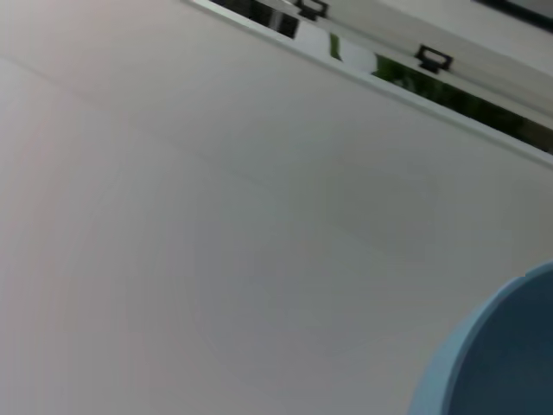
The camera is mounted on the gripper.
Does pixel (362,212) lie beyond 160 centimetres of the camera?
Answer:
No.
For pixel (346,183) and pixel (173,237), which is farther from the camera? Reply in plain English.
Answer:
Pixel (346,183) is deeper.
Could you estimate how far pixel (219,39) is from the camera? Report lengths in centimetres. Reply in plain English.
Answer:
Looks like 114.2 centimetres.
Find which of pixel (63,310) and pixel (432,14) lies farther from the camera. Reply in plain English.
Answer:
Pixel (432,14) is farther.
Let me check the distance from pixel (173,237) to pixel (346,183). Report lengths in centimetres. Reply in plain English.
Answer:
Best guess: 32.8 centimetres.
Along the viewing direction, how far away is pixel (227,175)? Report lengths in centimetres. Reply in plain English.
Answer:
74.8 centimetres, roughly.
